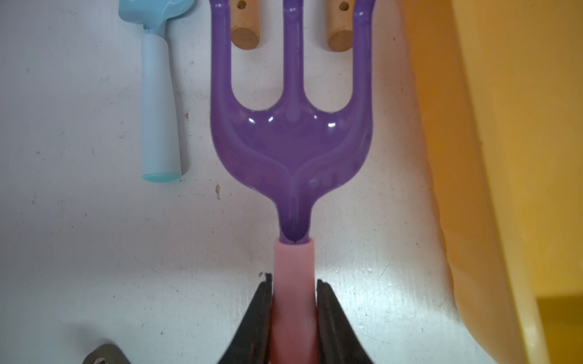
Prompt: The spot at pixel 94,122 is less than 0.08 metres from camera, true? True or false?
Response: False

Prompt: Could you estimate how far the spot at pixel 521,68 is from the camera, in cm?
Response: 14.9 centimetres

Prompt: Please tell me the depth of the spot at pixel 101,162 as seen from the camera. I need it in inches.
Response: 6.6 inches

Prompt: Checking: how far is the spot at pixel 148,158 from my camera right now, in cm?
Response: 14.2 centimetres

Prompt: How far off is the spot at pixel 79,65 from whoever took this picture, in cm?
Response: 17.1 centimetres

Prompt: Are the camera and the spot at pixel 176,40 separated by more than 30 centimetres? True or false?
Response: False

